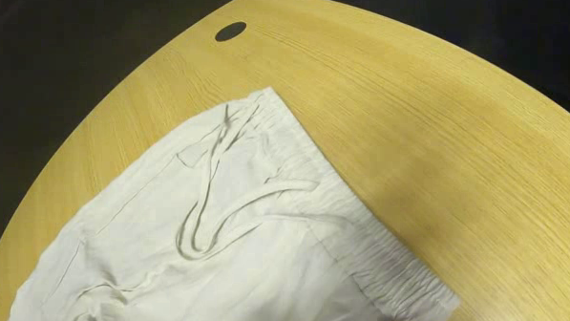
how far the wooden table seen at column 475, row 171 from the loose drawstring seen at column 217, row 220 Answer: 20.7 cm
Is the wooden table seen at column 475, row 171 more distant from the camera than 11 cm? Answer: yes
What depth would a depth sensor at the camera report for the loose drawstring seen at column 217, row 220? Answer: 25.3 cm
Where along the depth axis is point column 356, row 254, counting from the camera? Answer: 19.5 cm
